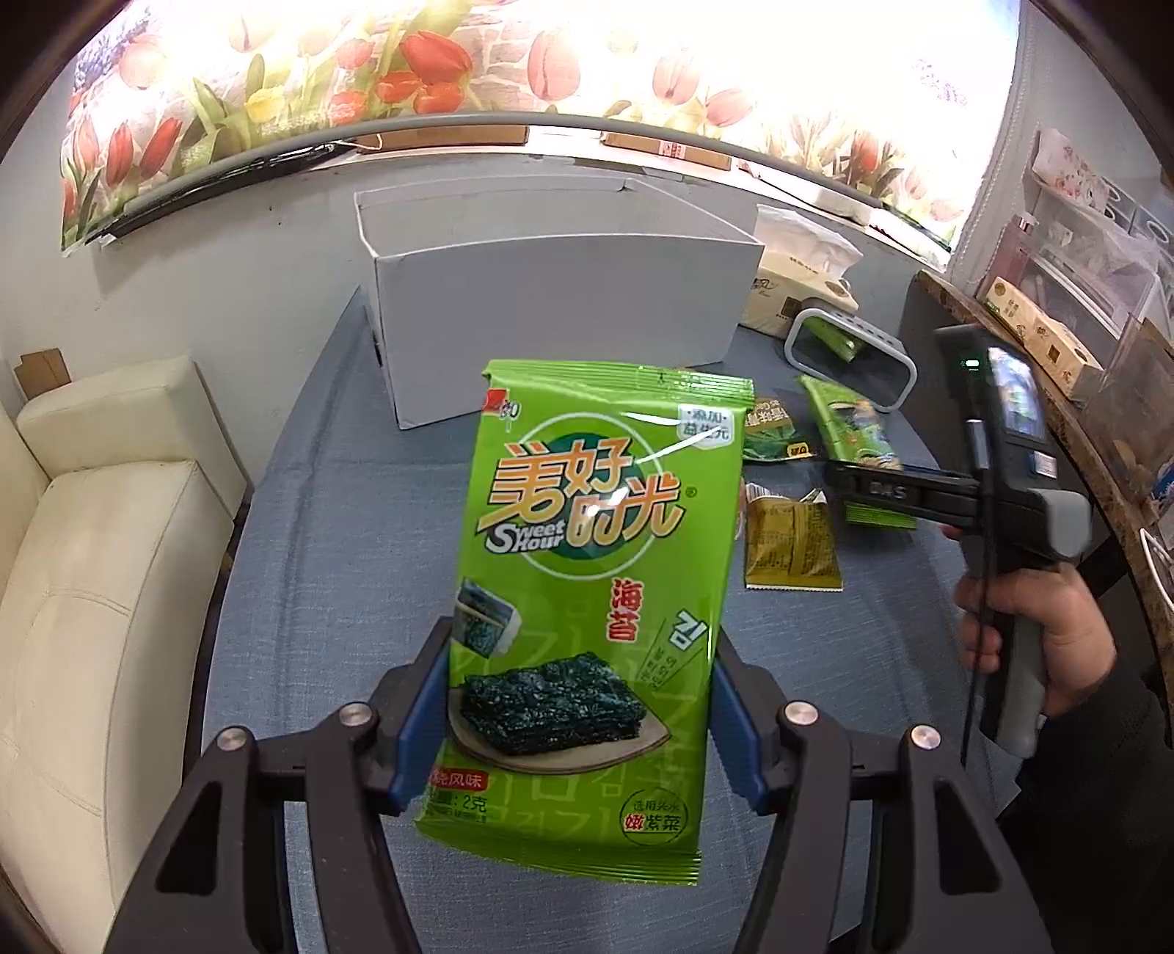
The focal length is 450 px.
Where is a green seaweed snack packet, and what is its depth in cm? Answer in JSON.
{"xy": [772, 439], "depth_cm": 29.7}
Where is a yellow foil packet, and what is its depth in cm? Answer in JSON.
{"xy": [789, 534], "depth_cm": 24.1}
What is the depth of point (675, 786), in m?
0.094
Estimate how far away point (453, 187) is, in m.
0.326
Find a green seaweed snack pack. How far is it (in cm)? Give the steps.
Pixel: (601, 511)
Endpoints: (455, 602), (717, 632)
Apparent span = √((717 - 455)² + (632 - 602)²) = 264 px
True span ≈ 6.4 cm
Depth = focal length × true span / apparent span = 450 × 6.4 / 264 = 10.9 cm
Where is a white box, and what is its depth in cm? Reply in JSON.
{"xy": [495, 266], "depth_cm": 22.1}
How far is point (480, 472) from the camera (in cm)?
11.3
